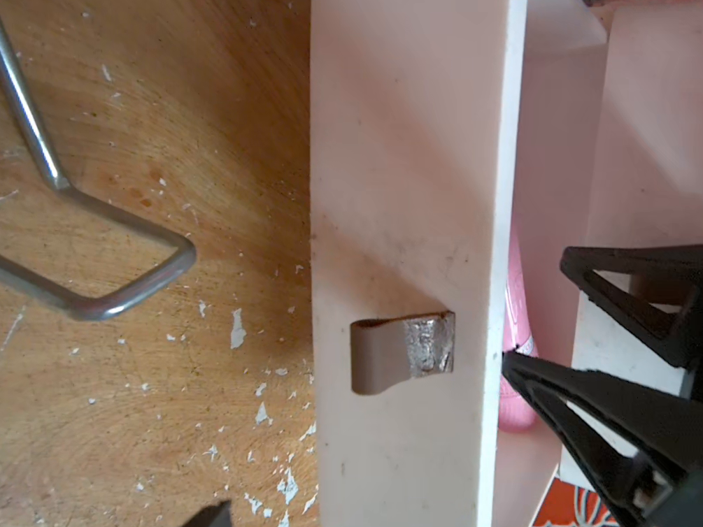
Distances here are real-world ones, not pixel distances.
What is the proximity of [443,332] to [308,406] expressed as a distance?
185 millimetres

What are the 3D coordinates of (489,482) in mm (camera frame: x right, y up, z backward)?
(50, -74, -163)

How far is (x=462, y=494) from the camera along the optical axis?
0.164m

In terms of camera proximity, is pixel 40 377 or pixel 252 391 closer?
pixel 40 377

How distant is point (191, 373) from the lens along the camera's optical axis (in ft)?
0.801

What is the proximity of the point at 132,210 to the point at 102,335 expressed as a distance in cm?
4.7

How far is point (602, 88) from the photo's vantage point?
0.811ft

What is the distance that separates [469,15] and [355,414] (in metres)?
0.140

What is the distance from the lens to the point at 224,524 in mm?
106

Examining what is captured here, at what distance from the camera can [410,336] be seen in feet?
0.490

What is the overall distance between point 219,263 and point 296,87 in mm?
98

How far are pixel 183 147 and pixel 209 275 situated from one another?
0.056m

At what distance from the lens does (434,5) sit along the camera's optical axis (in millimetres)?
141

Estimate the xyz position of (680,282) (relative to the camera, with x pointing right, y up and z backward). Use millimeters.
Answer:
(161, -9, -200)

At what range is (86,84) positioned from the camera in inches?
7.56

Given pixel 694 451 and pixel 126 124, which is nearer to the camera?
pixel 694 451

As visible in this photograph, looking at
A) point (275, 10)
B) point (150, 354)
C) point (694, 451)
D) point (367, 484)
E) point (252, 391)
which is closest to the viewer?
point (694, 451)

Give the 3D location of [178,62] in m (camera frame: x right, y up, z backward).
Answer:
(-0.068, 0.078, -0.216)

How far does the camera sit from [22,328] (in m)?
0.189

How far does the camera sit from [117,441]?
22.1cm

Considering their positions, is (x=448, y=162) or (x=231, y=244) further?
(x=231, y=244)

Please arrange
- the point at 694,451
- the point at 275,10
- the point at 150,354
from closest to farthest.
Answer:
the point at 694,451
the point at 150,354
the point at 275,10
